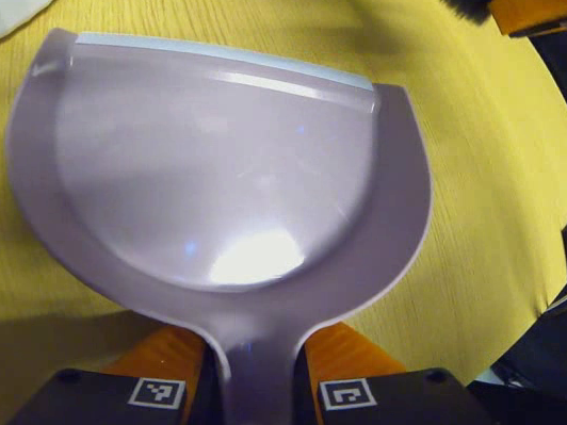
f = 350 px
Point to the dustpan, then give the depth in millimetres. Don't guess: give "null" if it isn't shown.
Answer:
(222,159), 155mm
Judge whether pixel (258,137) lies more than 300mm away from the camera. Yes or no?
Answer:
No
